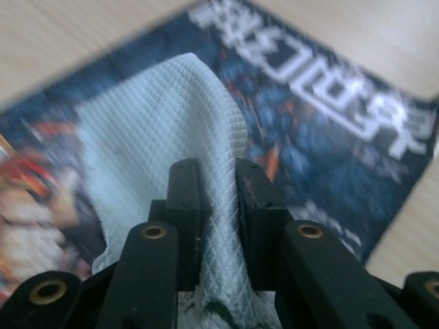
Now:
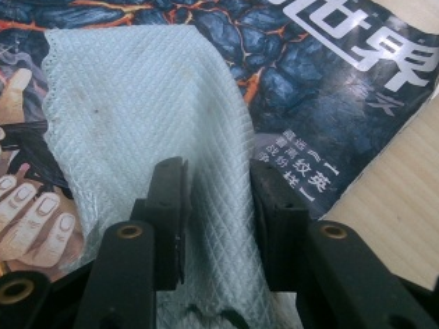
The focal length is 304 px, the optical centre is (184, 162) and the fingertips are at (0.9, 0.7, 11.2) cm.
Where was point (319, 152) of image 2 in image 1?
[339, 221]
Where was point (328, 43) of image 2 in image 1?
[333, 116]
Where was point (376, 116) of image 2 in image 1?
[386, 182]
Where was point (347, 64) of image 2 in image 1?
[352, 135]
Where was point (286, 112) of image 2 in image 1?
[306, 186]
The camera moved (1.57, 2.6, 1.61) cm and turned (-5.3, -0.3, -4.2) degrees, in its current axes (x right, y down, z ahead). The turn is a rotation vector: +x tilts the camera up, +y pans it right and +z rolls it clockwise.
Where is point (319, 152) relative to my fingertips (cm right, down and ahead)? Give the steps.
In image 1: (339, 221)
Lens distortion: small
Corrected for the turn = (339, 221) rotated by (5.3, 0.3, 4.2) degrees = (335, 203)
Parallax in y = 203 − 152 = 51 px
Pixels from centre = 203 − 162 = 41 px
Depth = (focal length × move down − pixels from centre × move ahead) ÷ parallax = (304 × 2.6 − 41 × 1.61) ÷ 51 = (790.4 − 66.01) ÷ 51 = 724.39 ÷ 51 = 14.2 cm
Right of the camera = (x − centre x) × depth ÷ focal length = (319 − 184) × 14.2 ÷ 304 = 6.3 cm
Down from the camera = (y − centre y) × depth ÷ focal length = (152 − 162) × 14.2 ÷ 304 = -0.5 cm
Offset = (right, down, depth) − fingertips = (6.3, -0.5, 14.2) − (0.9, 0.7, 11.2) = (5.4, -1.2, 3.0) cm
Between the fingers? no
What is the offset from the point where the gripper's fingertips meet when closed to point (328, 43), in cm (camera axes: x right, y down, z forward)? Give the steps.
In image 1: (333, 116)
Lens distortion: small
Corrected for the turn = (333, 116) rotated by (5.3, 0.3, 4.2) degrees = (342, 98)
Parallax in y = 98 − 43 = 55 px
Pixels from centre = 98 − 162 = -64 px
Depth = (focal length × move down − pixels from centre × move ahead) ÷ parallax = (304 × 2.6 − (-64) × 1.61) ÷ 55 = (790.4 − (-103.04)) ÷ 55 = 893.44 ÷ 55 = 16.2 cm
Right of the camera = (x − centre x) × depth ÷ focal length = (328 − 184) × 16.2 ÷ 304 = 7.7 cm
Down from the camera = (y − centre y) × depth ÷ focal length = (43 − 162) × 16.2 ÷ 304 = -6.3 cm
Offset = (right, down, depth) − fingertips = (7.7, -6.3, 16.2) − (0.9, 0.7, 11.2) = (6.8, -7.0, 5.0) cm
Between the fingers? no
